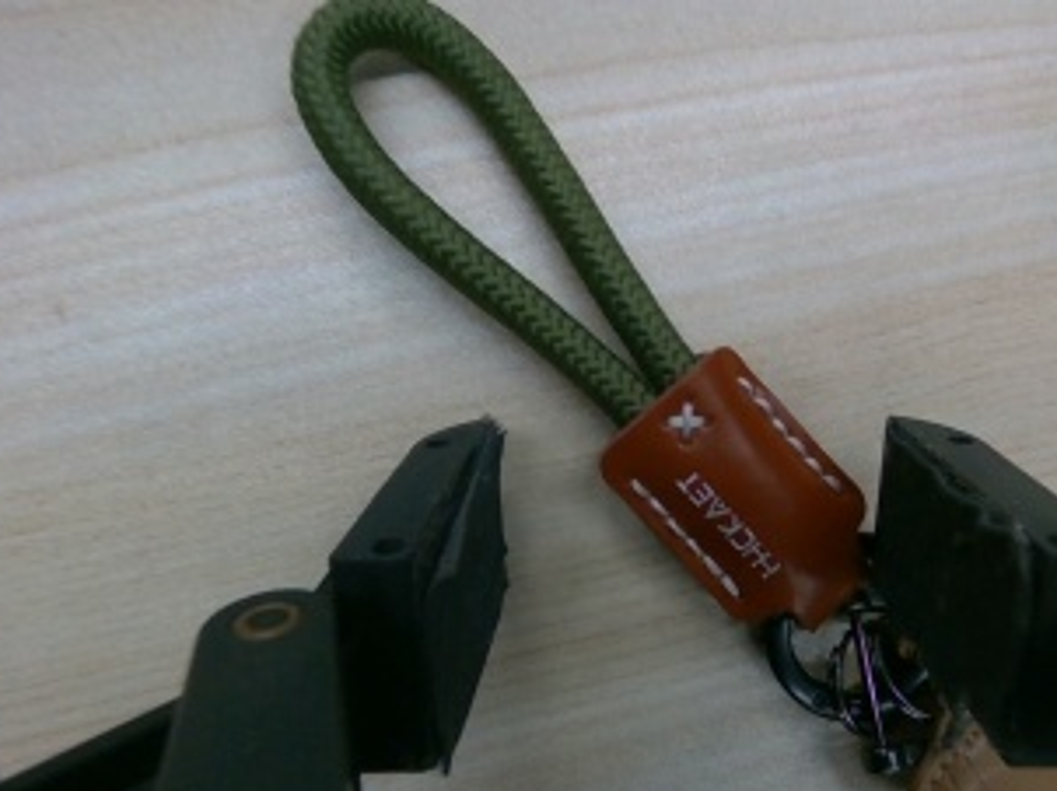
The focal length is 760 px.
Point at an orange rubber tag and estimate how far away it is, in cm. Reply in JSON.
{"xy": [719, 467], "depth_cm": 10.0}
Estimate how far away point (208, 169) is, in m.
0.102
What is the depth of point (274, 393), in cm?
10.3
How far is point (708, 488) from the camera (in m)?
0.100
